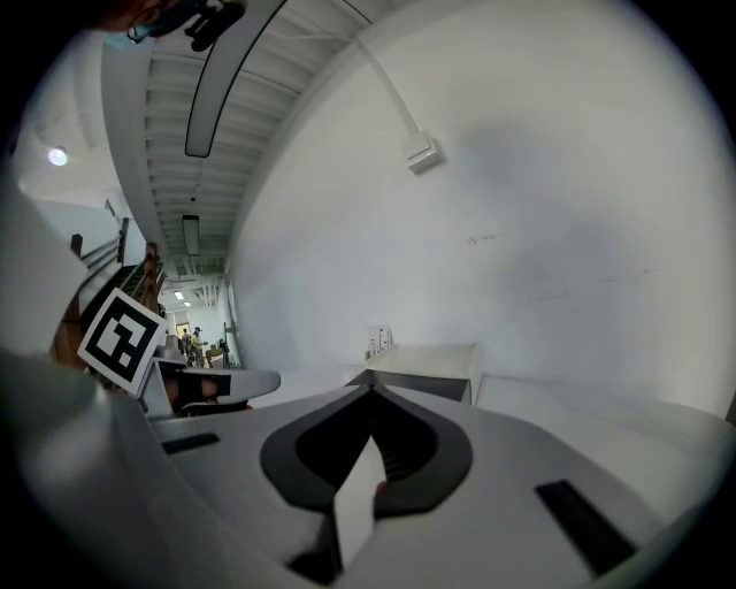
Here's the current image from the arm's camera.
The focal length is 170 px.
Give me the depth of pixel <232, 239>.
Approximately 2132 millimeters.
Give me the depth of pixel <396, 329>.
Approximately 509 millimeters.
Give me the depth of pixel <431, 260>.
Approximately 418 millimeters.
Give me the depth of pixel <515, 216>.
Approximately 282 millimeters.
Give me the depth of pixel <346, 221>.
Approximately 592 millimeters.
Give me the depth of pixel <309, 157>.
Approximately 716 millimeters.
